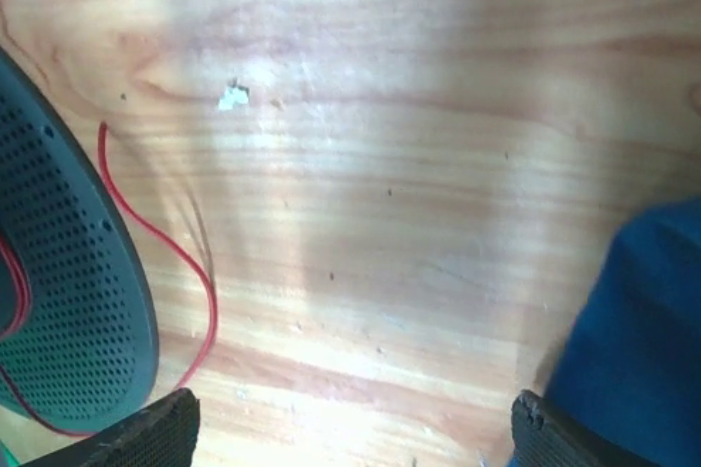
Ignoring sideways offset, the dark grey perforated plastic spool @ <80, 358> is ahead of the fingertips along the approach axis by 2.3 in.
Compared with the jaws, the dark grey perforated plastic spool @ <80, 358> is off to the left.
